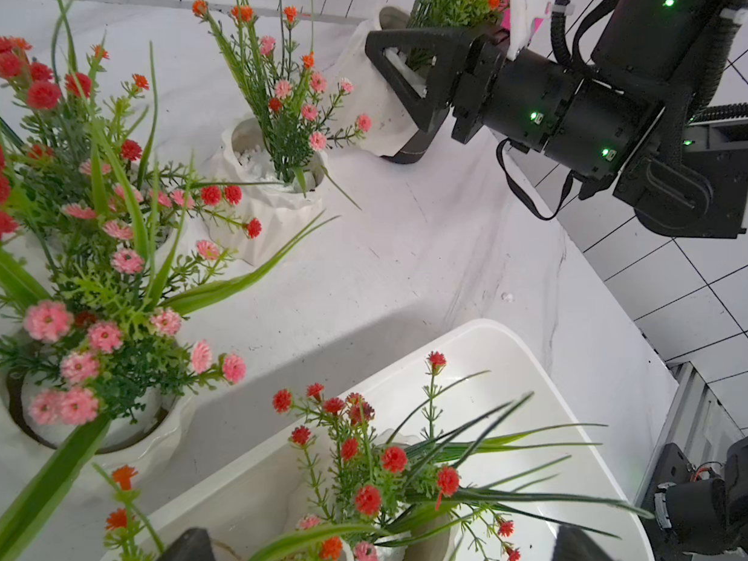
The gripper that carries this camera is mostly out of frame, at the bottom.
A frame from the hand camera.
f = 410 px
**Relative to my fingertips, how far to the side is the pot at pixel (284, 206)? Give it in millimeters. No need to be exact. Answer in a sentence.**
Compared with the fingertips, the pot at pixel (284, 206) sits off to the side by 65 millimetres left.

**Am I to the right of the potted gypsophila at pixel (276, 143), meaning I should slide left?**
yes

**Which way in the onboard image, up or down, gets the tool pointing at the potted gypsophila at pixel (276, 143)? Answer in a sentence.**
To point straight at the potted gypsophila at pixel (276, 143), the robot's hand shifts in its camera picture up.

